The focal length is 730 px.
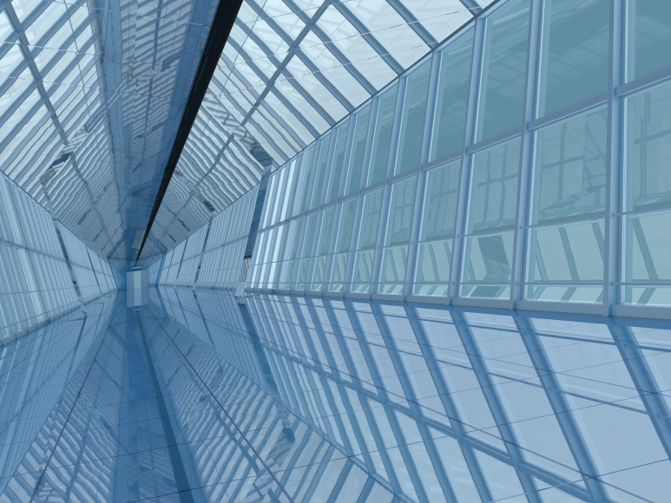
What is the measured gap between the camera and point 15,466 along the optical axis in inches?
181

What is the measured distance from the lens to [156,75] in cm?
1060

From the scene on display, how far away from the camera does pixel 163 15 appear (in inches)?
314

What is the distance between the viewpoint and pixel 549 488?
3.01 m

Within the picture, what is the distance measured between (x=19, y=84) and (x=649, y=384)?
10.6 meters

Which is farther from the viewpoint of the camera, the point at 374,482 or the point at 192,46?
the point at 192,46

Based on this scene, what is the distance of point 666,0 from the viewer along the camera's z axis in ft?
151

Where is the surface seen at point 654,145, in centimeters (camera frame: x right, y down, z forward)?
(1888, -600, 4365)

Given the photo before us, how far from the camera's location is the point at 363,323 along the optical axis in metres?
10.5

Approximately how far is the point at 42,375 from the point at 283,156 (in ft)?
57.1

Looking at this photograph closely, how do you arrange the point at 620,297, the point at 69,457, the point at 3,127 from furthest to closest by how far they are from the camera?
1. the point at 3,127
2. the point at 620,297
3. the point at 69,457

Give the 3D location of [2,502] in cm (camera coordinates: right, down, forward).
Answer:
(-148, 105, 386)

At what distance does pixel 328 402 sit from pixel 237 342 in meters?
4.94

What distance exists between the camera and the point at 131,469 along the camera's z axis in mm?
4149

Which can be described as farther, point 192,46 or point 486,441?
point 192,46

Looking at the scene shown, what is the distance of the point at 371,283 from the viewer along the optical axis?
1554 cm

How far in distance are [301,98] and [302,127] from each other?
481cm

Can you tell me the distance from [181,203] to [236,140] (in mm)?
14898

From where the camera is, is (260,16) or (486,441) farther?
(260,16)

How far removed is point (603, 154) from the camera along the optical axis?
41.5 m

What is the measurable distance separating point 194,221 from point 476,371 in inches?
1830

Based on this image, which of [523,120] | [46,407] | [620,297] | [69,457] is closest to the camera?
[69,457]

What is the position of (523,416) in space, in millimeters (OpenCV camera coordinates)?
(942, 775, 4124)
